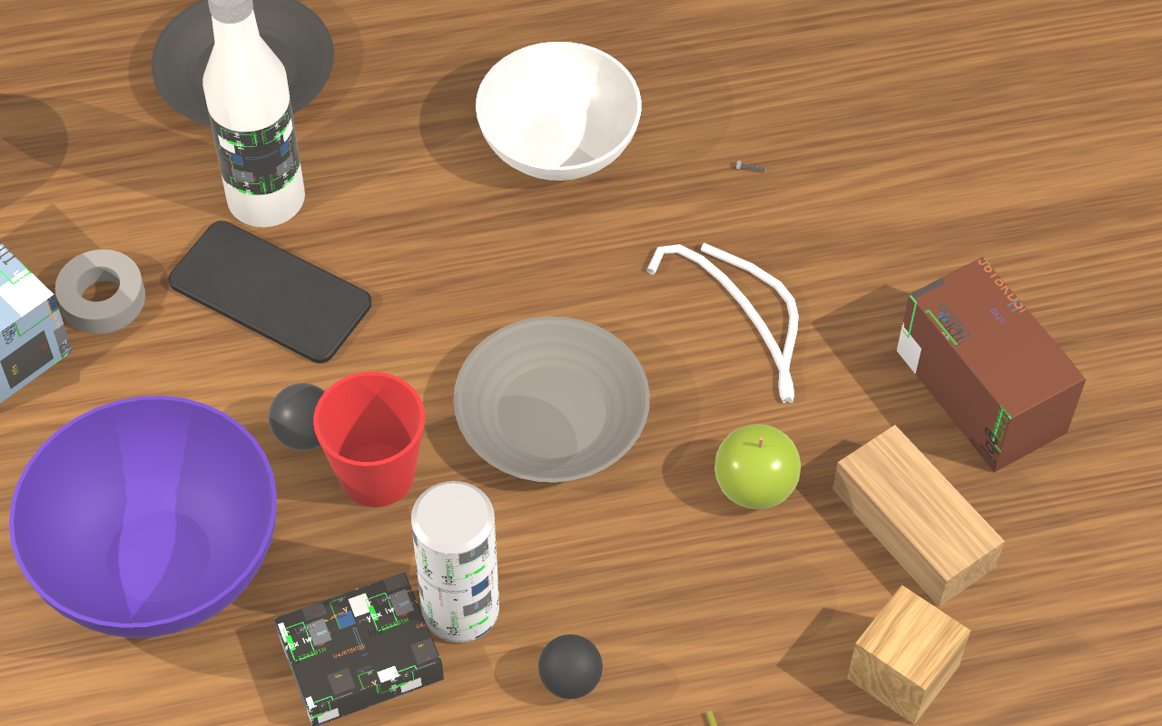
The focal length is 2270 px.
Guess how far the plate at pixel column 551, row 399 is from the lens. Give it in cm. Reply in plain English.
Looks like 164 centimetres.
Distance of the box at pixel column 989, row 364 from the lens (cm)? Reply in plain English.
The box at pixel column 989, row 364 sits about 158 centimetres away.
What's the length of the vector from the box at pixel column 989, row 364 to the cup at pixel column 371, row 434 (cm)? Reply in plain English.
approx 44 centimetres
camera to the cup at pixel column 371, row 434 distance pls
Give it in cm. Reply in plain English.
Roughly 162 centimetres.
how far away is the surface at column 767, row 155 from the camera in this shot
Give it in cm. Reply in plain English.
It's about 177 centimetres away.
